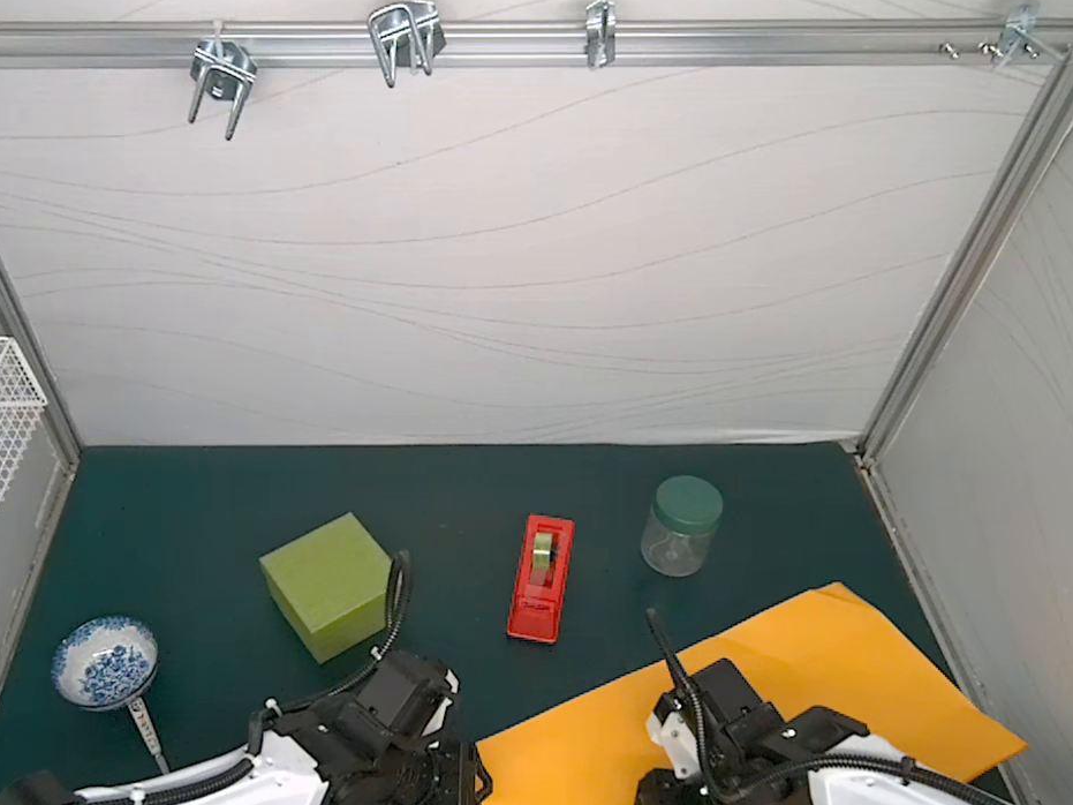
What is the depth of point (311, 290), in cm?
106.9
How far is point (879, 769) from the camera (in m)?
0.569
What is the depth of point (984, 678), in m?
1.050
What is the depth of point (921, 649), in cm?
101.7
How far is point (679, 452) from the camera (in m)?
1.261
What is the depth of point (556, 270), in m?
1.028
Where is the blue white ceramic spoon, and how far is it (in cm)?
(101, 663), 99.8 cm
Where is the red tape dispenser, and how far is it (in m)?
(538, 610), 0.988 m
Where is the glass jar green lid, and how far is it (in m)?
(681, 517), 1.035 m
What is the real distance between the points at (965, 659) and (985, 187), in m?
0.576
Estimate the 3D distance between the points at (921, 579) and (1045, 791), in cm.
30.9
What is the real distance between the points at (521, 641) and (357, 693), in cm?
37.9
